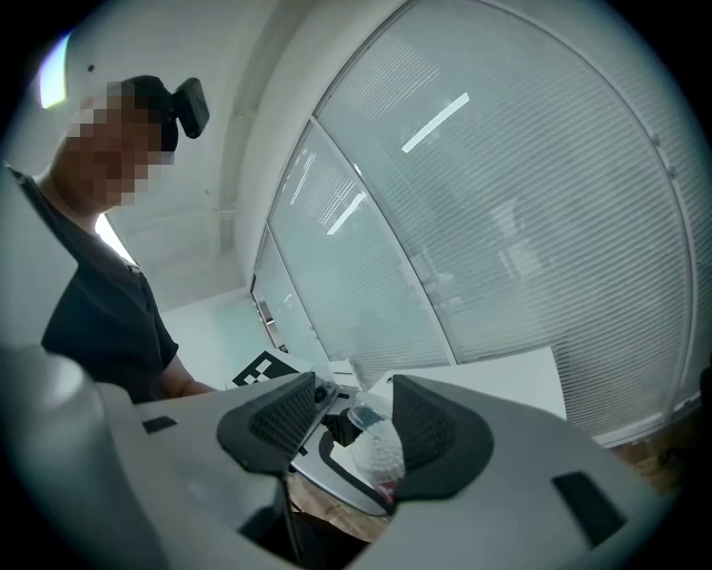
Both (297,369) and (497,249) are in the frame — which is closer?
(297,369)

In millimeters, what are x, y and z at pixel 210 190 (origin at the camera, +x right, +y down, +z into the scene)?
(-1824, -1215, 1544)

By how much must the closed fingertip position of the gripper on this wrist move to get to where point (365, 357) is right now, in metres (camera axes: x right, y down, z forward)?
(0.063, 0.396, 0.931)

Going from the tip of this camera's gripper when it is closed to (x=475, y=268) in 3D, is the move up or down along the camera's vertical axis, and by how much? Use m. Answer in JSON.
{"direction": "up", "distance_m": 0.120}

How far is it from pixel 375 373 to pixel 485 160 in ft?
3.877

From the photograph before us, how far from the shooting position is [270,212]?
1.387m

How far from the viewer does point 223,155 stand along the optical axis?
1324 millimetres

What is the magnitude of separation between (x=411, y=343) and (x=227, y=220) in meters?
2.933

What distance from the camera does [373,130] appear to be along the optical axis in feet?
1.946

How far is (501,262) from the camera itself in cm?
45.2

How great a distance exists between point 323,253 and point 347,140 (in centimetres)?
64.9

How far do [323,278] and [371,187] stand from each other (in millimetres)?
640

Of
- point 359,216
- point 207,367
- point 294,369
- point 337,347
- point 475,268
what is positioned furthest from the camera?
point 207,367

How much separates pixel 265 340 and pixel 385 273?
272.0 centimetres

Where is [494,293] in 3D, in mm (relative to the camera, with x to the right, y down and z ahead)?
(477, 18, 490)

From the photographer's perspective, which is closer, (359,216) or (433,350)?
(433,350)

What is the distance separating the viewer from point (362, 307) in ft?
3.074

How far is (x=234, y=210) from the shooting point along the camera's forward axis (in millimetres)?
2002

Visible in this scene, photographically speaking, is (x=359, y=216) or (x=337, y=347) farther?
(x=337, y=347)

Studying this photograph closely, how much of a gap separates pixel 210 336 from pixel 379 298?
3029 millimetres

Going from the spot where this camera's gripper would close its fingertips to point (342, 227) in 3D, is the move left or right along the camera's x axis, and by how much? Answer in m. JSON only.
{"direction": "left", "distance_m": 0.072}

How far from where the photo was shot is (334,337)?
1.219m

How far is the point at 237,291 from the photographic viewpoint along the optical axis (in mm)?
2654

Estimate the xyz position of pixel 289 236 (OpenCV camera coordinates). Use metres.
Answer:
(-0.538, -0.414, 1.273)

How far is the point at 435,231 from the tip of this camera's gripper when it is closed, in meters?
0.618

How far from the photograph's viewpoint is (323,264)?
106.9 centimetres

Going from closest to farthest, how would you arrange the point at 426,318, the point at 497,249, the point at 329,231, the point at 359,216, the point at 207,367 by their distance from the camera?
the point at 497,249
the point at 426,318
the point at 359,216
the point at 329,231
the point at 207,367
